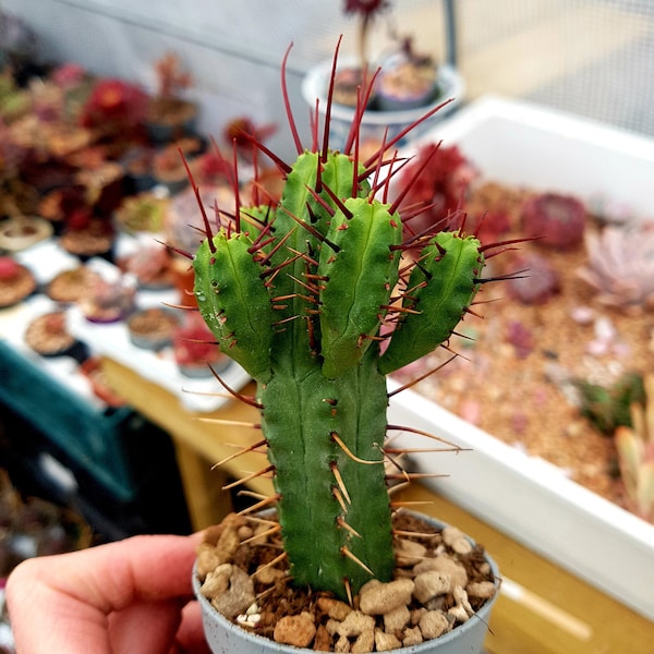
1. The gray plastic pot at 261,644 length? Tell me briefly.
Maybe 60 mm.
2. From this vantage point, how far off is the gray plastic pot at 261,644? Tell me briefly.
Roughly 226 mm from the viewpoint.
